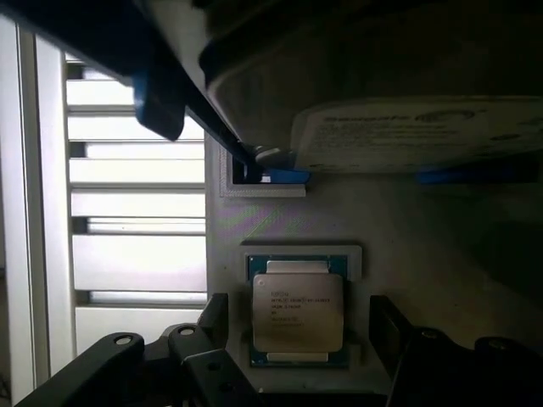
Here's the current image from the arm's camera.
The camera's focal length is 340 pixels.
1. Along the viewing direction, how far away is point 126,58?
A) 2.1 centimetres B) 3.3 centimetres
B
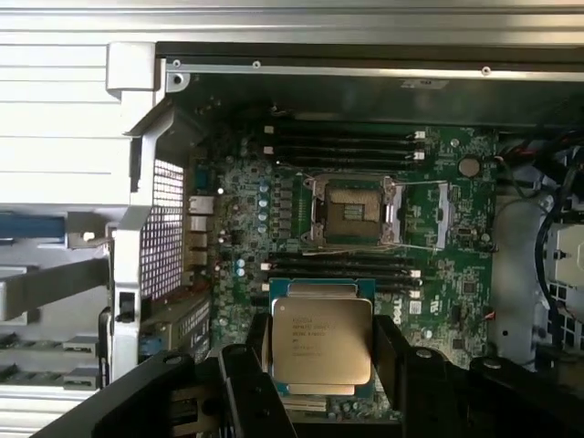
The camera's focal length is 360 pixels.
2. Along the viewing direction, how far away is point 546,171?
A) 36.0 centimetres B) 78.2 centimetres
A
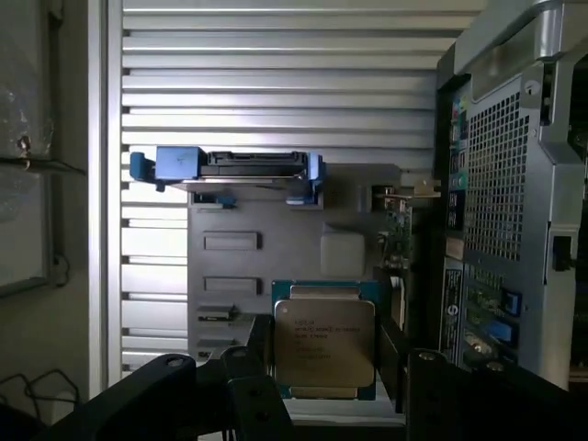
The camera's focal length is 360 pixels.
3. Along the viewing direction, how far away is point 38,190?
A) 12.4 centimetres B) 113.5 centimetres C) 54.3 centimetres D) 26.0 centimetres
B
